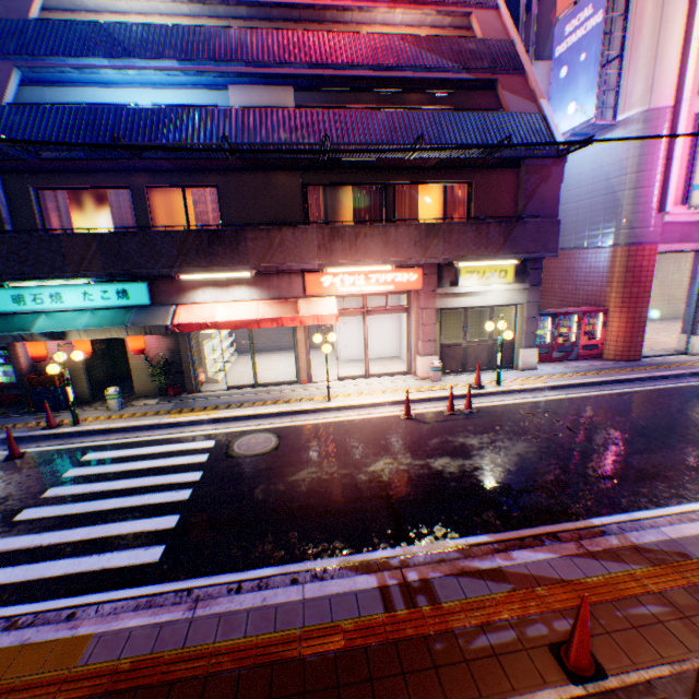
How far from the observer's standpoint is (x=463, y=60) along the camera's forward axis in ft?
40.0

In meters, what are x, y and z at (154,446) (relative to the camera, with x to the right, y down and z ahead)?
(-5.17, 2.56, 9.27)

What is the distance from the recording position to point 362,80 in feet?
38.4

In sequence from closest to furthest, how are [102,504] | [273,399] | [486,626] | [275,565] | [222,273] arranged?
[486,626]
[275,565]
[102,504]
[222,273]
[273,399]

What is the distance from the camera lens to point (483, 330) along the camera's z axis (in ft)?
52.6

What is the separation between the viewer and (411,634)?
4.06 metres

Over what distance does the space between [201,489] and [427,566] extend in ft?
15.8

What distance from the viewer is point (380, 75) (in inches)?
457

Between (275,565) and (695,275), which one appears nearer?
(275,565)

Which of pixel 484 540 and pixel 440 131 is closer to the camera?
pixel 484 540

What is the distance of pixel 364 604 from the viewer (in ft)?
14.6

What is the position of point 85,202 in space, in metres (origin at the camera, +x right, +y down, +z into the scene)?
(-8.28, -4.61, 10.98)

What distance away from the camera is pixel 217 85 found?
12008 mm

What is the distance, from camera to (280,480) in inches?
296

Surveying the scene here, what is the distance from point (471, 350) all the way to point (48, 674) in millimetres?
12801

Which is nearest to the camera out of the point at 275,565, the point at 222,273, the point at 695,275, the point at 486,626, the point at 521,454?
the point at 486,626

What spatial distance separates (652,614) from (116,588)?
7.07 m

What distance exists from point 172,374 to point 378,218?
9.17 meters

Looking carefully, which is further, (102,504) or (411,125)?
(411,125)

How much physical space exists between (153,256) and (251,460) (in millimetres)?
6436

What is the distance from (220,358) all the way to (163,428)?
5.54 metres

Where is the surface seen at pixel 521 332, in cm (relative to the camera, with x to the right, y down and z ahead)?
(654, -64, 1329)

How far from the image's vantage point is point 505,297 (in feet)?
41.8
